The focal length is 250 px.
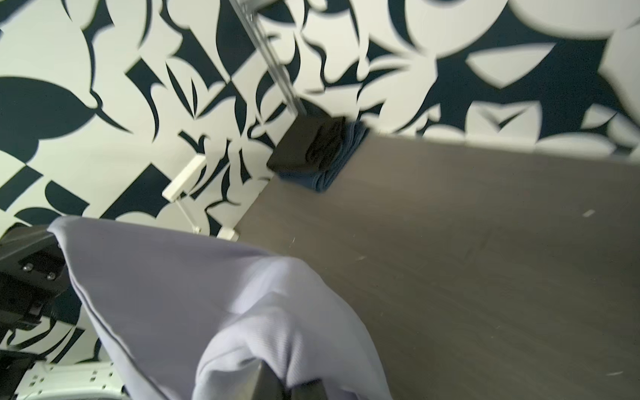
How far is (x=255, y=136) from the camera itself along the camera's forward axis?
2.729 feet

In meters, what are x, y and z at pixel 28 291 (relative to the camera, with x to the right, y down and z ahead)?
(-0.292, 0.086, 0.222)

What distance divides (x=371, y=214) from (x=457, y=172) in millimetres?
197

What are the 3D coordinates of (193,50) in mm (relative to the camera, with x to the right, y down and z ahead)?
(-335, -366, 632)

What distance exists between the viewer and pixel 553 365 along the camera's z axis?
356 millimetres

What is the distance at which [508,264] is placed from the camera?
1.445 ft

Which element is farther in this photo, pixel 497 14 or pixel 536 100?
pixel 536 100

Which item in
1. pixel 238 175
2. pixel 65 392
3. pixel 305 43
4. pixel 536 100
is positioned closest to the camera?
pixel 65 392

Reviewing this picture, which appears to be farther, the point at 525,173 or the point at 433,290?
the point at 525,173

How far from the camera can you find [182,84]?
636 millimetres

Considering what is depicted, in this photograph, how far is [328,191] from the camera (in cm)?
72.1

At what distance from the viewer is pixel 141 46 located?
552mm

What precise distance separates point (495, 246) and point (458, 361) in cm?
18.9

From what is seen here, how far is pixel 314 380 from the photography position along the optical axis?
0.241 ft

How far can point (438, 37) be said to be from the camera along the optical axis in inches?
20.60

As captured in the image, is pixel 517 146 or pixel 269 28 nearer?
pixel 517 146

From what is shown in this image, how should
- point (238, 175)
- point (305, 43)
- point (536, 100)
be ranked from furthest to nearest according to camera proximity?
point (238, 175) > point (305, 43) > point (536, 100)

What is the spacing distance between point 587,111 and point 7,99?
3.443ft

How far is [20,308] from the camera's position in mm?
215

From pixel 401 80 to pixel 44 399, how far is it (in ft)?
3.022

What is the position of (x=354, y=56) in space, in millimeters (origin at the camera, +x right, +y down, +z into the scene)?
(82, -341, 660)

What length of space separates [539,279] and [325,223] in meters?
0.404

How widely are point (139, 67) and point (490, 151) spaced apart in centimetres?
81.1
